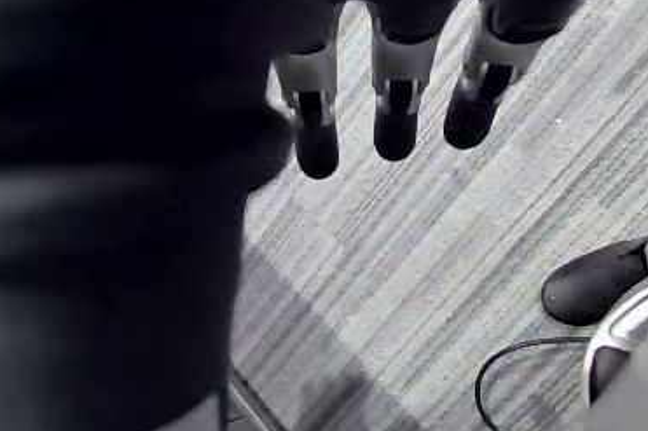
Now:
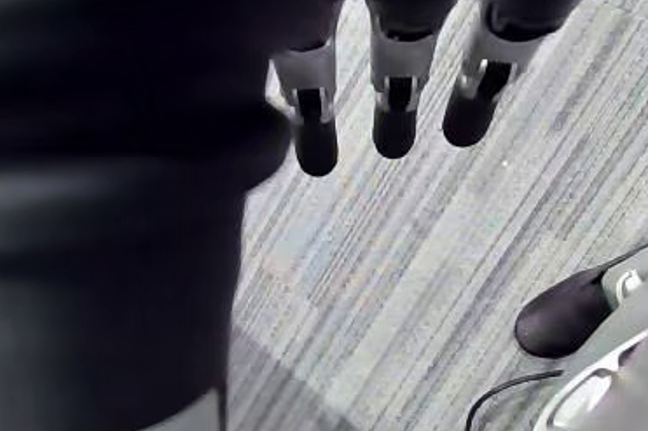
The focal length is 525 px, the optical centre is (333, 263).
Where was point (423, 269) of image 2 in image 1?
[457, 220]
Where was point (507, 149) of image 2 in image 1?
[563, 105]
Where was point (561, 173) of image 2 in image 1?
[617, 138]
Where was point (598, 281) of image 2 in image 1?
[638, 251]
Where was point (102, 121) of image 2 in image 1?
on the gripper
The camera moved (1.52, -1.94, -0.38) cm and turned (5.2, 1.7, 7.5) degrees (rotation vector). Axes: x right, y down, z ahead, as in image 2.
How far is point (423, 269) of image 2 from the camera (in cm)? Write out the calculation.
In image 1: (457, 220)
Lens distortion: small
Corrected for the turn = (457, 220) rotated by (-5.2, -1.7, -7.5) degrees = (437, 253)
Disparity in y = 253 - 269 = -16 px
Pixels from centre = 253 - 263 = -10 px
Depth = (focal length * move down - pixels from centre * move ahead) / disparity = (525 * (-1.94) - (-10) * (-0.38)) / (-16) = (-1018.5 - 3.8) / (-16) = -1022.3 / (-16) = 63.9 cm
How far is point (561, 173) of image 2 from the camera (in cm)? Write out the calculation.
In image 1: (617, 138)
Lens distortion: small
Corrected for the turn = (617, 138) rotated by (-5.2, -1.7, -7.5) degrees = (577, 155)
Disparity in y = 155 - 173 = -18 px
Pixels from centre = 155 - 263 = -108 px
Depth = (focal length * move down - pixels from centre * move ahead) / disparity = (525 * (-1.94) - (-108) * (-0.38)) / (-18) = (-1018.5 - 41.04) / (-18) = -1059.54 / (-18) = 58.9 cm
